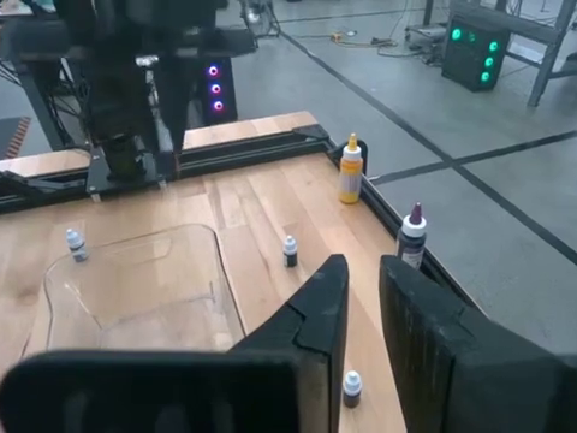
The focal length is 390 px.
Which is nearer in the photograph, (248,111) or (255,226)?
(255,226)

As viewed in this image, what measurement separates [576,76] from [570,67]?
305 millimetres

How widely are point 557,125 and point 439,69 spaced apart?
1.340 metres

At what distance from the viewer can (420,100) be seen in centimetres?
303.5

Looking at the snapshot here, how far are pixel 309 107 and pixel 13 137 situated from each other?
75.69 inches

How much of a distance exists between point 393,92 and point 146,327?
3132 mm

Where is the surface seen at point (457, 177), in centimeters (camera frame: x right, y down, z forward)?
(97.8, -22.7, 216.3)

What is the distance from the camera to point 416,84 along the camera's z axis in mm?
3288

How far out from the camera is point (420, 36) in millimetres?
4030

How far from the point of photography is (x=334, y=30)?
14.928ft

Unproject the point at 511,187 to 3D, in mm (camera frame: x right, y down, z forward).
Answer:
(1250, -166, 2063)

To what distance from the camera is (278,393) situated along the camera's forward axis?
34 millimetres

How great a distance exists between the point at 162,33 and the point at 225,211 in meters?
0.377

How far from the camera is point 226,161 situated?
2.414 ft

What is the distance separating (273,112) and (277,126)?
212.4 cm

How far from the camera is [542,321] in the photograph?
1.391 meters

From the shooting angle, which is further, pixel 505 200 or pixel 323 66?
pixel 323 66

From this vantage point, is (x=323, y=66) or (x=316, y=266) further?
(x=323, y=66)

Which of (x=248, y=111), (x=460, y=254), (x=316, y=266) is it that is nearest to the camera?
(x=316, y=266)

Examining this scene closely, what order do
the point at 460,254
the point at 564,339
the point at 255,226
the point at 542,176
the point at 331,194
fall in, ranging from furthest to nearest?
1. the point at 542,176
2. the point at 460,254
3. the point at 564,339
4. the point at 331,194
5. the point at 255,226

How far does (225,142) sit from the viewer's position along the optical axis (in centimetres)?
78.6

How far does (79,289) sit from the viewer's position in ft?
1.694

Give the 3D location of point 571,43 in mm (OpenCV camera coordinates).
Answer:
(2557, -1562, 3253)
